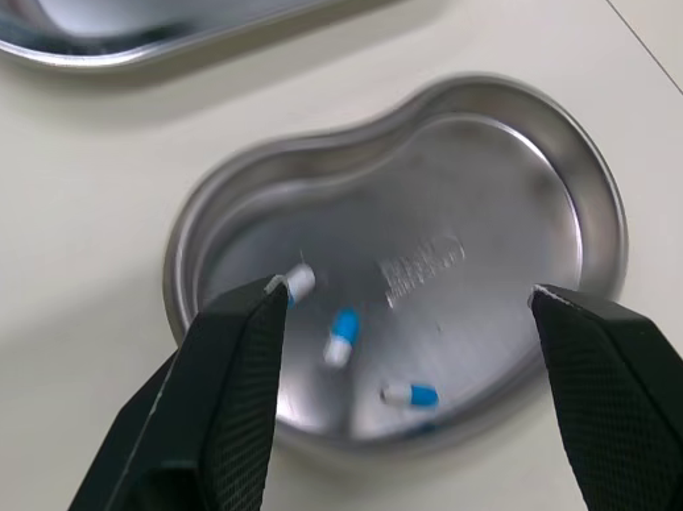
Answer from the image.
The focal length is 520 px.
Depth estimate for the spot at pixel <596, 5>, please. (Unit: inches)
About 11 in.

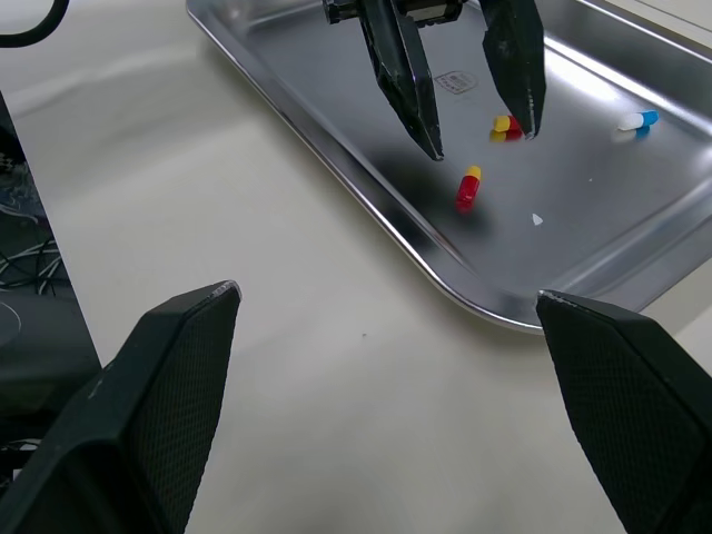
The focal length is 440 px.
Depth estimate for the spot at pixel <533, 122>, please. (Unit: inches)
About 7 in.

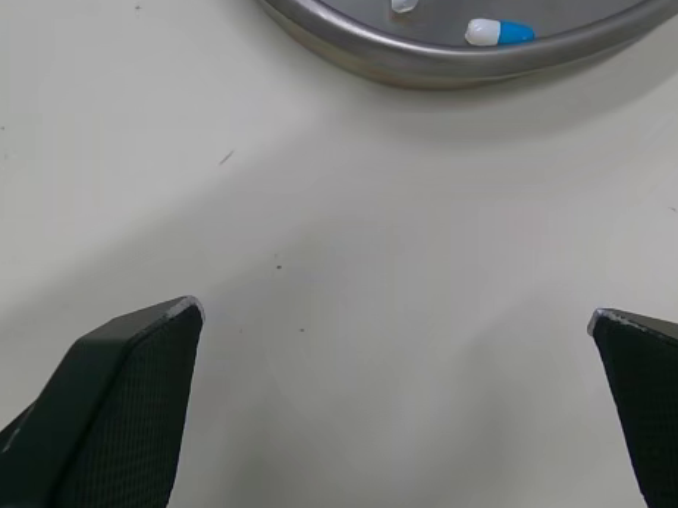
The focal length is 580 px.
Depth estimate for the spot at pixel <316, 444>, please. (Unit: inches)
About 5 in.

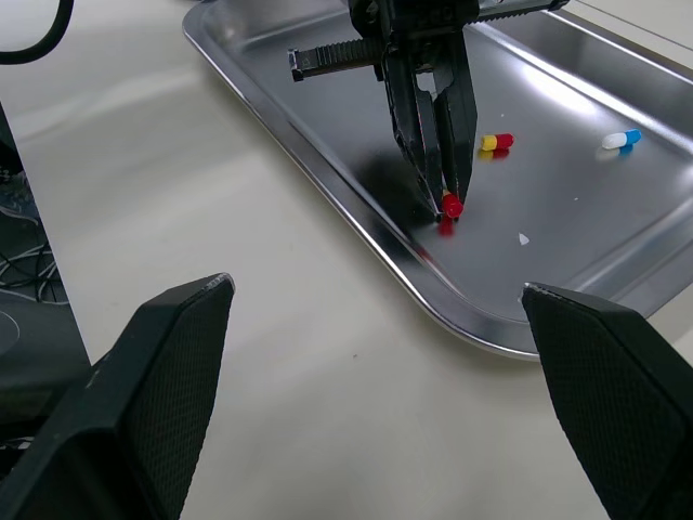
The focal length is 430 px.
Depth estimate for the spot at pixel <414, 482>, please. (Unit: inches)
About 5 in.

